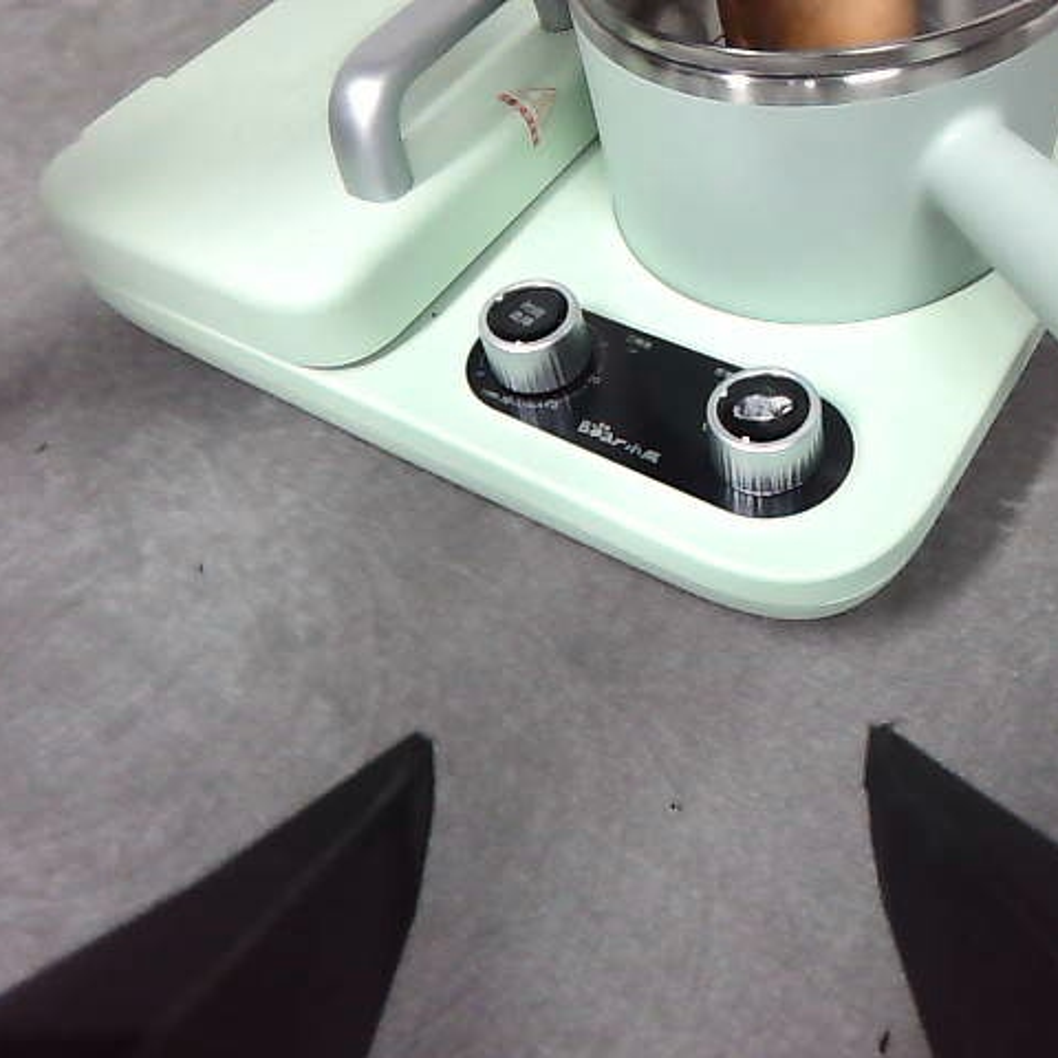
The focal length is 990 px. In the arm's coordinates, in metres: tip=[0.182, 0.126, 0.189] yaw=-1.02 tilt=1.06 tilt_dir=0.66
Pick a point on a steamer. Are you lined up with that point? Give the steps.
Steamer: pixel (801, 201)
Spot straight below the gripper: (765, 1056)
Gap right in the picture ≈ 0.033 m
Gap up in the picture ≈ 0.197 m
Picture right, in the arm's axes = (cos(yaw), sin(yaw)) = (cos(-1.02), sin(-1.02)) = (0.523, -0.852)
Picture up, in the arm's axes = (-sin(yaw), cos(yaw)) = (0.852, 0.523)
Move = gap right * picture right + gap up * picture up = 0.033 * (0.523, -0.852) + 0.197 * (0.852, 0.523) = (0.185, 0.075) m
New position = tip + move = (0.182, 0.126) + (0.185, 0.075) = (0.367, 0.201) m
Length of the move = sqrt(0.185^2 + 0.075^2) = 0.200 m
Lined up (within 0.02 m)? 0.200 >= 0.02, so no
